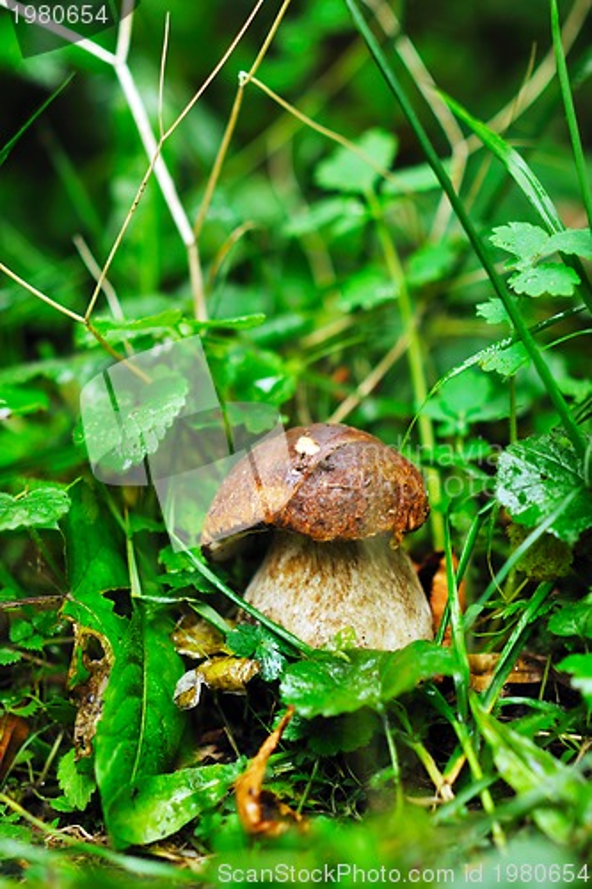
How far is the mushroom located at <328, 536> from where the picture was taken in centimeters? Tell me briefly. Answer: Close to 42.1 cm.
distance camera the point at <495, 616>
Use centimeters. Tell me briefly. Answer: Estimated at 43.0 cm.
the depth at the green leaf located at <137, 720> in centimeters? Answer in a sentence. Answer: Its depth is about 41.5 cm.
From the camera, how far is the grass blade located at <511, 166> in centimeters? Tell me briefly. Answer: Estimated at 43.2 cm.
Camera-to-brown mushroom cap located at <317, 489> range in centimeters? Tell me briefly. Answer: Maybe 42.2 cm.
dist the green leaf located at <137, 720> to the white mushroom stem located at <342, 591> in centimeters? Answer in a sentence. Answer: It's about 8.7 cm.
Okay, the point at <329, 751> versus the point at <155, 521>: which one's closer to the camera? Tell me briefly. Answer: The point at <329, 751>, by the look of it.
